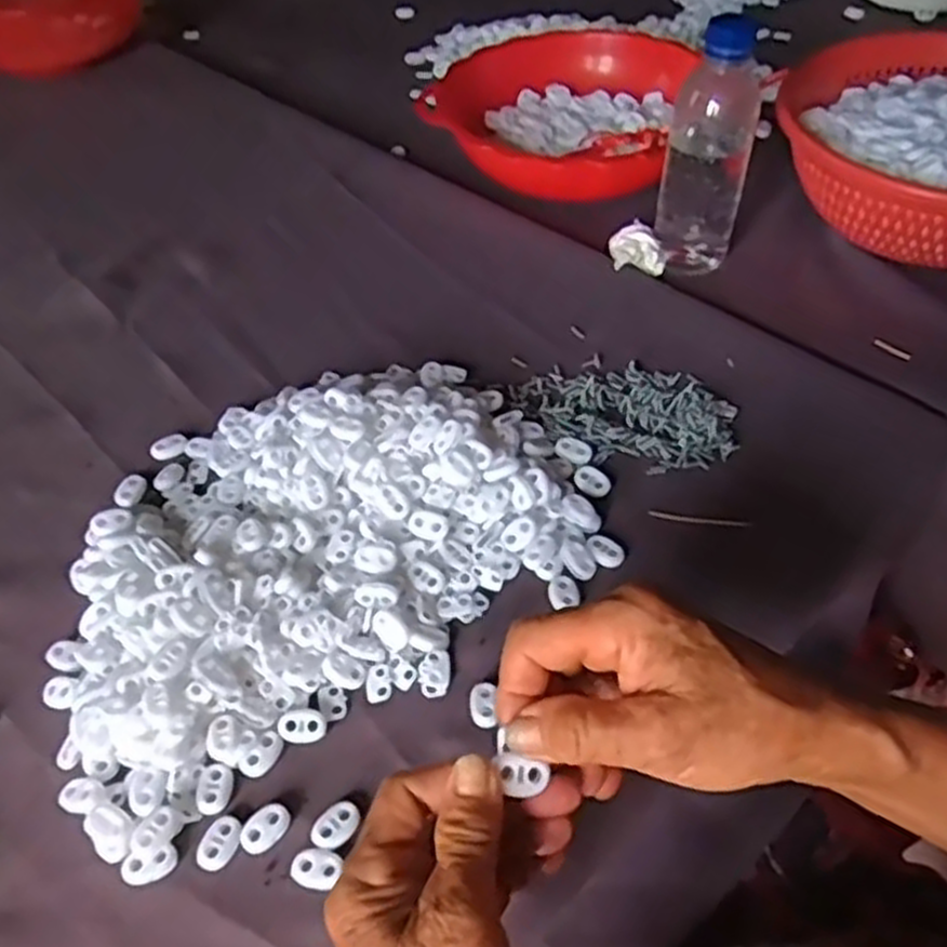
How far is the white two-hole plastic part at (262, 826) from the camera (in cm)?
37.6
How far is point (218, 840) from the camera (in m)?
0.370
